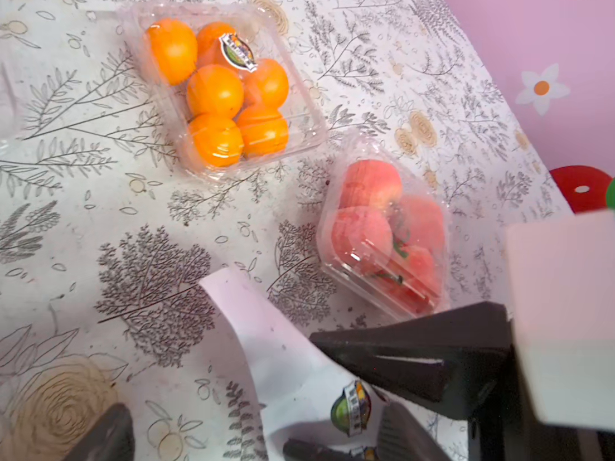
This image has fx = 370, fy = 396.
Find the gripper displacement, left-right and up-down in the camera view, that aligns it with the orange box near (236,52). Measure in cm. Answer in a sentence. The gripper is lined up with the orange box near (236,52) once it moves 1.4 cm left and 6.4 cm up.
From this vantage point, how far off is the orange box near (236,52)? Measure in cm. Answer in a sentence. In this image, the depth of the orange box near (236,52) is roughly 21.4 cm.
